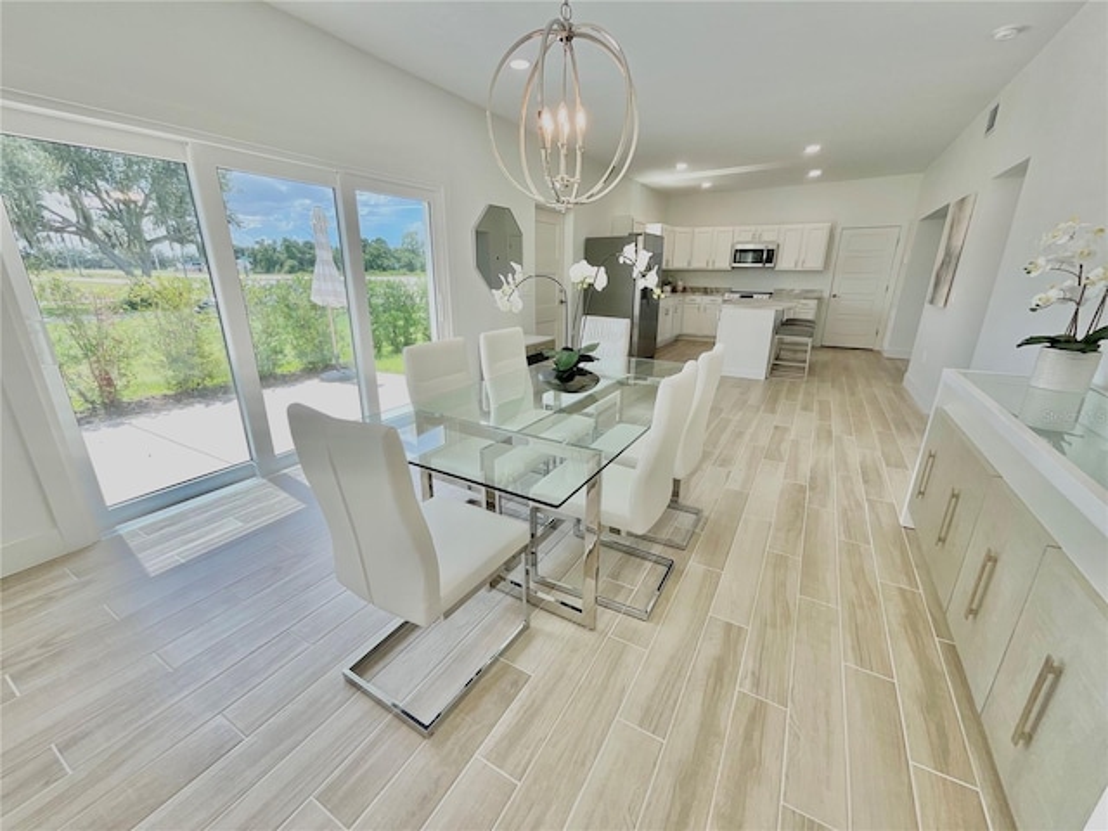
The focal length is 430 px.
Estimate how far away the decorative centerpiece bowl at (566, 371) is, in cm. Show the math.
Edge pixels: (541, 377), (599, 377)
True size ≈ 32.8 cm
Size in pixels = 599 − 541 = 58 px
Depth = focal length × true size / size in pixels = 430 × 32.8 / 58 = 243.2 cm
